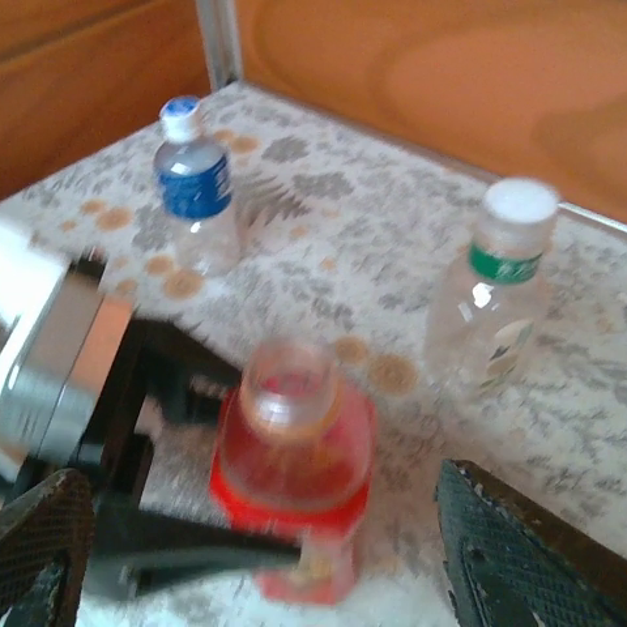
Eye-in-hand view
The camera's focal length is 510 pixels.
Input: Identify which of the red bottle @ (x=294, y=453) and the white cap @ (x=180, y=116) is farther from the gripper's fingertips.
A: the white cap
B: the red bottle
Output: A
Input: Against the red bottle @ (x=294, y=453) as a reference, what is the depth of the short bottle @ (x=489, y=310) relative to the camera? Pick farther or closer.
A: closer
B: farther
Output: B
Input: Taking the white cap @ (x=180, y=116) as the fixed target, in which direction, right or left, must the short bottle @ (x=489, y=310) travel within the frame?
A: left
B: right
Output: A
